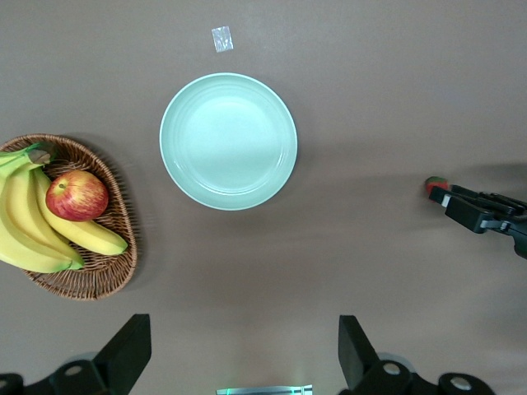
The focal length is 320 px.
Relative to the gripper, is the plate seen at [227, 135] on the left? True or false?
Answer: true
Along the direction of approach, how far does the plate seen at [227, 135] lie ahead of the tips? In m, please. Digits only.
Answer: 0.322
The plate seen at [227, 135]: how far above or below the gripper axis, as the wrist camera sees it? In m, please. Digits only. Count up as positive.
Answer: 0.132
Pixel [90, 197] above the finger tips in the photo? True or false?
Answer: true
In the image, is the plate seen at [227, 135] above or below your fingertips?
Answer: above
